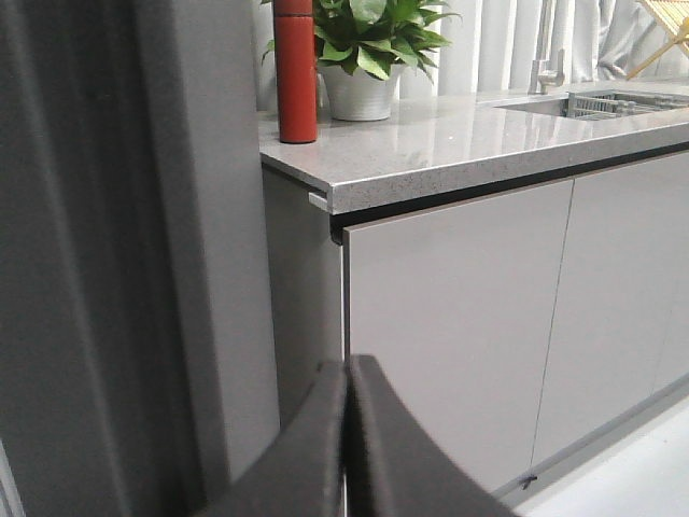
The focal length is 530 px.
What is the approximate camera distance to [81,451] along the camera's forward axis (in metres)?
0.193

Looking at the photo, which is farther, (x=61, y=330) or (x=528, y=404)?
(x=528, y=404)

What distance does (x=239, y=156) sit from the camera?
213 millimetres

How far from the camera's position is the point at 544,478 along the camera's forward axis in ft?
4.396

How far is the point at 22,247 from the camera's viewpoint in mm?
163

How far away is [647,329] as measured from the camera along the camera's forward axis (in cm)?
135.4

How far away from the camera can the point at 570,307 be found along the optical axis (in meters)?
1.108

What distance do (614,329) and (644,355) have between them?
0.222 metres

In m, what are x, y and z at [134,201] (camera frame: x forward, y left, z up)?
(0.172, 0.070, 0.015)

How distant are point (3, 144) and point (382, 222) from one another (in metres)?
0.657

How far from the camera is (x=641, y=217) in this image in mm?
1160

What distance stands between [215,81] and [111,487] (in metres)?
0.155

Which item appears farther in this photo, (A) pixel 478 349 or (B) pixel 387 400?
(A) pixel 478 349

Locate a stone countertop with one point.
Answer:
(474,135)

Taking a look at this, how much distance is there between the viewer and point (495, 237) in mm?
912

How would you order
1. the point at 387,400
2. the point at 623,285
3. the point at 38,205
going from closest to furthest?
the point at 387,400
the point at 38,205
the point at 623,285

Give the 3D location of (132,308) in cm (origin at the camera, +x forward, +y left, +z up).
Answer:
(18.2, 7.4, -2.1)

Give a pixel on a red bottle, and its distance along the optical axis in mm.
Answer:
(294, 70), 957 mm

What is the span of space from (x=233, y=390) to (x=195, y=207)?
0.080 metres

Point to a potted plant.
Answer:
[362,55]
